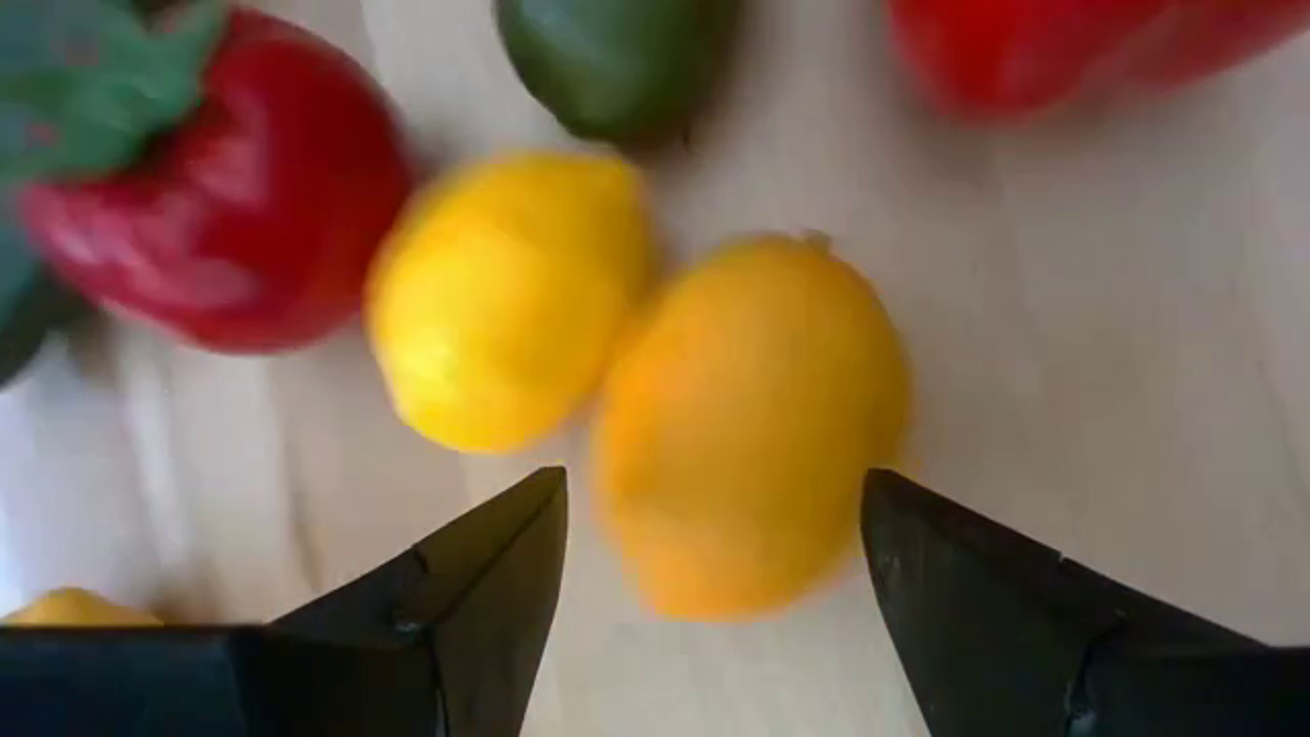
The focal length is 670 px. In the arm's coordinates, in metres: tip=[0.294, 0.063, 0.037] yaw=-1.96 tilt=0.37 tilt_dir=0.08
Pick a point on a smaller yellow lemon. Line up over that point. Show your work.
Smaller yellow lemon: at (512, 269)
Spot straight below the gripper: (722, 491)
Gap right in the image: about -0.037 m
Gap up in the image: about 0.038 m
Image right, in the arm's axes = (cos(yaw), sin(yaw)) = (cos(-1.96), sin(-1.96)) = (-0.379, -0.925)
Image up, in the arm's axes = (-sin(yaw), cos(yaw)) = (0.925, -0.379)
Move = gap right * image right + gap up * image up = -0.037 * (-0.379, -0.925) + 0.038 * (0.925, -0.379) = (0.049, 0.020) m
Target = tip + move = (0.294, 0.063) + (0.049, 0.020) = (0.343, 0.083) m
Distance to move = sqrt(0.049^2 + 0.020^2) = 0.053 m
Already lined up (within 0.02 m)? 0.053 >= 0.02, so no
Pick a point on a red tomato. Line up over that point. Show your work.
Red tomato: at (220, 242)
Spot straight below the gripper: (722, 491)
Gap right in the image: about -0.093 m
Gap up in the image: about 0.044 m
Image right, in the arm's axes = (cos(yaw), sin(yaw)) = (cos(-1.96), sin(-1.96)) = (-0.379, -0.925)
Image up, in the arm's axes = (-sin(yaw), cos(yaw)) = (0.925, -0.379)
Move = gap right * image right + gap up * image up = -0.093 * (-0.379, -0.925) + 0.044 * (0.925, -0.379) = (0.076, 0.069) m
Target = tip + move = (0.294, 0.063) + (0.076, 0.069) = (0.370, 0.132) m
Distance to move = sqrt(0.076^2 + 0.069^2) = 0.103 m
Already lined up (within 0.02 m)? 0.103 >= 0.02, so no
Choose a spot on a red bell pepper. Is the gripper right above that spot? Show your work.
Red bell pepper: at (1003, 58)
Spot straight below the gripper: (722, 491)
Gap right in the image: about 0.047 m
Gap up in the image: about 0.071 m
Image right, in the arm's axes = (cos(yaw), sin(yaw)) = (cos(-1.96), sin(-1.96)) = (-0.379, -0.925)
Image up, in the arm's axes = (-sin(yaw), cos(yaw)) = (0.925, -0.379)
Move = gap right * image right + gap up * image up = 0.047 * (-0.379, -0.925) + 0.071 * (0.925, -0.379) = (0.048, -0.070) m
Target = tip + move = (0.294, 0.063) + (0.048, -0.070) = (0.342, -0.007) m
Distance to move = sqrt(0.048^2 + (-0.070)^2) = 0.085 m
Lined up (within 0.02 m)? 0.085 >= 0.02, so no
